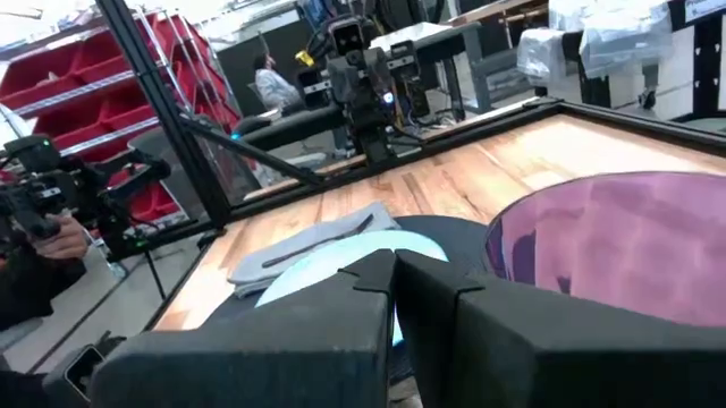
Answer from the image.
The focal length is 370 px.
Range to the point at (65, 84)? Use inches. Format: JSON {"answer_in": 107.1}
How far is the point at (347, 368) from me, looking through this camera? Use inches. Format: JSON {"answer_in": 1.4}
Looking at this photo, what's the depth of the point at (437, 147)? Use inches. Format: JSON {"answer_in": 29.9}
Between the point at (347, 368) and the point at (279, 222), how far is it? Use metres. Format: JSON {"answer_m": 0.684}
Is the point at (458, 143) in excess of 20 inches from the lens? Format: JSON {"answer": true}
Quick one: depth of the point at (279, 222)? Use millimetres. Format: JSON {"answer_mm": 701}
